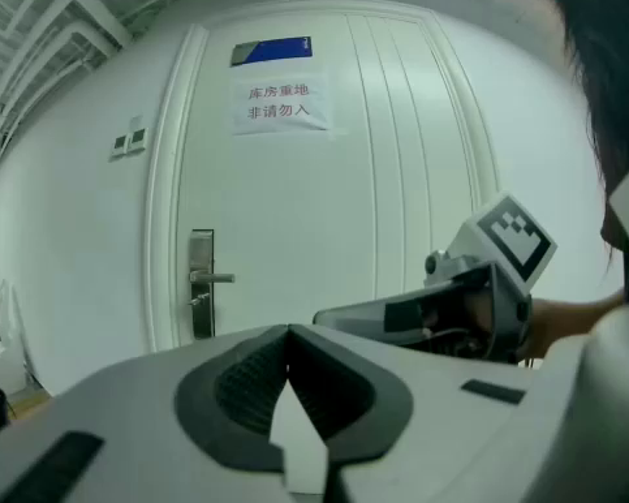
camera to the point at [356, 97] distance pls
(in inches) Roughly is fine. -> 19 in
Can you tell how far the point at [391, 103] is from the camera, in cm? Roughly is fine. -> 49 cm
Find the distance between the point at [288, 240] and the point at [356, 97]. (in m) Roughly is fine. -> 0.48 m
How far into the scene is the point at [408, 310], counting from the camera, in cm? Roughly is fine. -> 12 cm
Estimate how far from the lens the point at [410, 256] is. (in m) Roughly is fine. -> 0.51 m
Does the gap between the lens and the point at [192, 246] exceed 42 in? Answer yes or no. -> No
